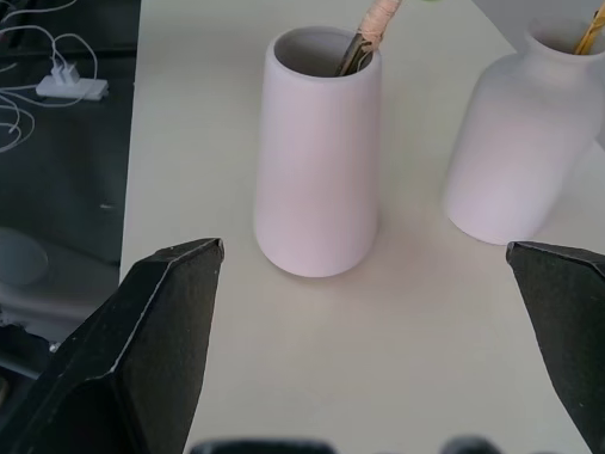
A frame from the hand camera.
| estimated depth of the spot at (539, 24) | 0.258 m |
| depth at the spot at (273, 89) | 0.224 m |
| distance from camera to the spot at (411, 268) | 0.308 m |
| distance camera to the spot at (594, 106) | 0.255 m |
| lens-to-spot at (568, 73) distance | 0.239 m |
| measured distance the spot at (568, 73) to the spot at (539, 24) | 0.039 m |
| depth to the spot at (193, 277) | 0.085 m |
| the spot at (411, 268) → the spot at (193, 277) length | 0.241 m |
